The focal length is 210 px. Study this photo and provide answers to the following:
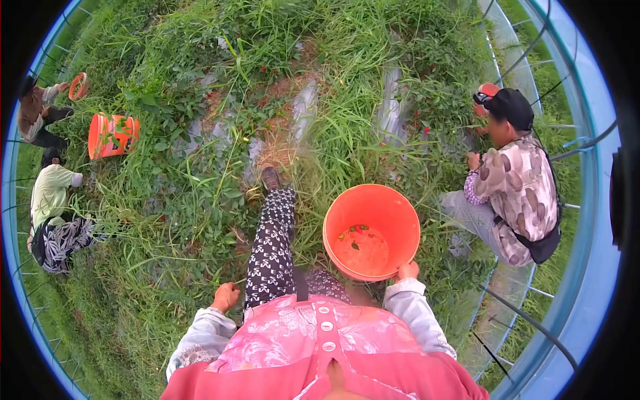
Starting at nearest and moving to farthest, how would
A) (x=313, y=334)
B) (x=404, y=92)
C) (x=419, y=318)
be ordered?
(x=313, y=334) → (x=419, y=318) → (x=404, y=92)

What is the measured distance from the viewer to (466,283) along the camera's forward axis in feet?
2.955

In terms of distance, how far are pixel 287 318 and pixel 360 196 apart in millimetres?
579

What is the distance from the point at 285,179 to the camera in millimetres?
1100

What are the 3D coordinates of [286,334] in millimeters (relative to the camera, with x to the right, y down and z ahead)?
(-33, 163, 206)

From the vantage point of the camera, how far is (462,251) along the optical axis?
1.214 meters

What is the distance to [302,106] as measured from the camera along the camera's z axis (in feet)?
3.639

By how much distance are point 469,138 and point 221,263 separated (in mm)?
1874

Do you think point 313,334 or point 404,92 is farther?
point 404,92

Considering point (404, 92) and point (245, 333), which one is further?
point (404, 92)

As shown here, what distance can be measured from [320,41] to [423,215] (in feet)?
3.758

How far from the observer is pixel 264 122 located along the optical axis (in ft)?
3.516

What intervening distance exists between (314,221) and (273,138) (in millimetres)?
504

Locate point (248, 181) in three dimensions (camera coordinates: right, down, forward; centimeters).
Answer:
(-33.0, -8.6, 98.1)

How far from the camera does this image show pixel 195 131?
42.35 inches

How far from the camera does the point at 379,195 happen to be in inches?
27.78

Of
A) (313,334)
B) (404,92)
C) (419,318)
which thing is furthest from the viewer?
(404,92)

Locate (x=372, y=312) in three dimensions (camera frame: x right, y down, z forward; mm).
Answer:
(82, 163, 251)

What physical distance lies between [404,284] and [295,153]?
849 mm

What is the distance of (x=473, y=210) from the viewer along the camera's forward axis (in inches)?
28.17

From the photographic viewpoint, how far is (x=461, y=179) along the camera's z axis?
85.1 cm

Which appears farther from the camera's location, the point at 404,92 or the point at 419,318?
the point at 404,92

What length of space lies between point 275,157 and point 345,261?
0.648 m
